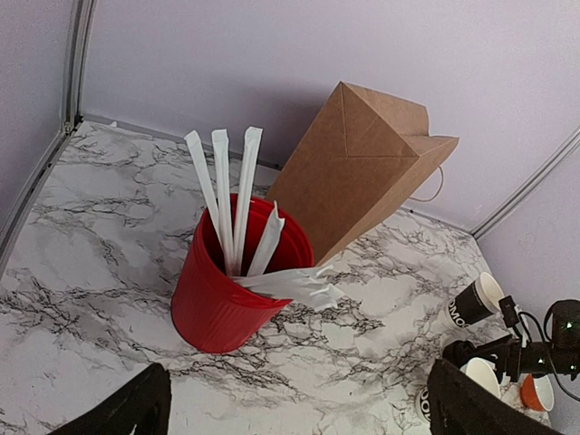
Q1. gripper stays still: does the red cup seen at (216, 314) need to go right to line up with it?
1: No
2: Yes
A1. 2

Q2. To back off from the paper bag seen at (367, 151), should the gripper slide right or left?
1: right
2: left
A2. 2

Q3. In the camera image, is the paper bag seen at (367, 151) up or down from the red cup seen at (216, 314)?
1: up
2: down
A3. 1

